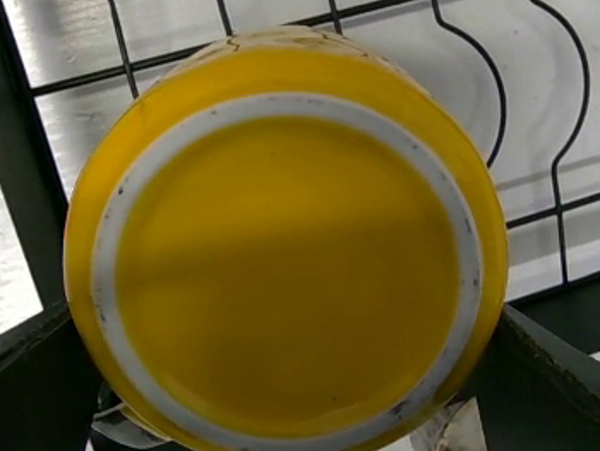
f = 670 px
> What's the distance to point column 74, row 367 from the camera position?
Roughly 5.0in from the viewpoint.
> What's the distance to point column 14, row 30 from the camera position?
Roughly 9.1in from the viewpoint.
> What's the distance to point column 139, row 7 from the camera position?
Roughly 9.3in from the viewpoint.
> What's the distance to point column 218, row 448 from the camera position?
Roughly 5.0in from the viewpoint.
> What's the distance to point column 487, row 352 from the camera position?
Roughly 5.2in from the viewpoint.
